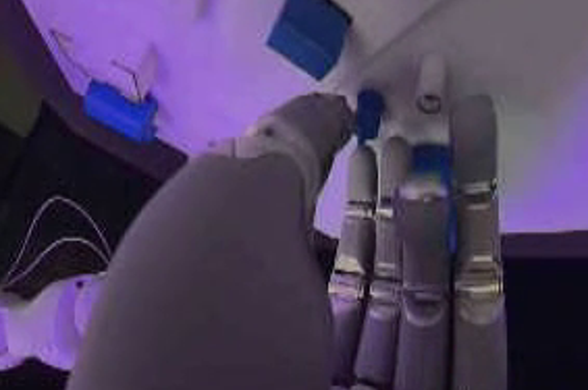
1. I'd like to know the width of the blue block seen at (310, 32). I need it in mm. Format: JSON
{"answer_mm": 21}
